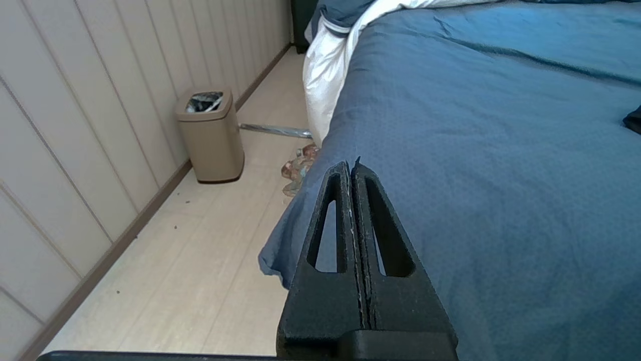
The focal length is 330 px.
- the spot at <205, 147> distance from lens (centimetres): 97.6
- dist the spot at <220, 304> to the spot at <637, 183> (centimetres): 73.4
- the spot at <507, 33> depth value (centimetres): 62.5
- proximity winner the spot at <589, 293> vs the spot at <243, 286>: spot at <589, 293>
